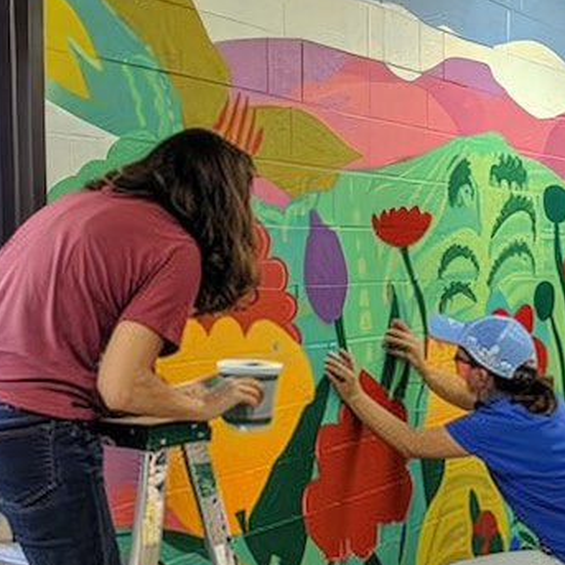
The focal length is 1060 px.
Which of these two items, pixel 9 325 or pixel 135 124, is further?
pixel 135 124

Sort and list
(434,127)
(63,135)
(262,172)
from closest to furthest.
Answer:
(63,135) → (262,172) → (434,127)

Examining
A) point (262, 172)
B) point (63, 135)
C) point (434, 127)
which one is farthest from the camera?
point (434, 127)

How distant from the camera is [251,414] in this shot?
2063 mm

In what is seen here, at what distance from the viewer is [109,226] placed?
181cm

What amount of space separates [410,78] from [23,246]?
69.8 inches

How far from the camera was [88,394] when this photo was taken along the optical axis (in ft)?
6.02

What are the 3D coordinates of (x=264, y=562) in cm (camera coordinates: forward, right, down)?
(273, -5, 72)

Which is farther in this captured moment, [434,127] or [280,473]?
[434,127]

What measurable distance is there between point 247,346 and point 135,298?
91 centimetres

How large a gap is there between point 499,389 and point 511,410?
0.07 metres

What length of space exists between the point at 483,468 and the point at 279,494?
120 centimetres

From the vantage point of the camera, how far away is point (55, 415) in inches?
70.9

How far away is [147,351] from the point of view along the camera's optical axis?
5.75 feet

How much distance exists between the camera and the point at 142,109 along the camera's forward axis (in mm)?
2391

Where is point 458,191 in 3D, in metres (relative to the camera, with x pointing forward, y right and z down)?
(3.54, 0.59, -0.30)

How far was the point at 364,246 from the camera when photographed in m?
3.09

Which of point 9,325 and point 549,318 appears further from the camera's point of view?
point 549,318

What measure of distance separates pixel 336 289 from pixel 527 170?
4.44 ft

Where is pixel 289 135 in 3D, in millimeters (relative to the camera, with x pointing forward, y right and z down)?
(2802, 18, -383)

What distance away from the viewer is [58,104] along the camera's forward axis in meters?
2.22

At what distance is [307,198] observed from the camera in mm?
2866

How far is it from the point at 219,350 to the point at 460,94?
1.47 meters
